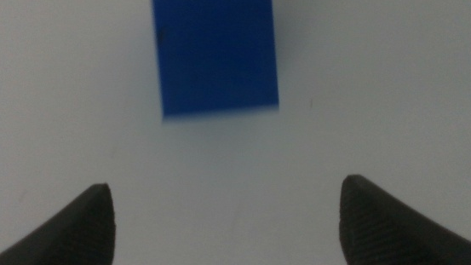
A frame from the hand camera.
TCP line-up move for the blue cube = 1 cm left, then 4 cm up
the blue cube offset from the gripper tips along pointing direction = 7 cm
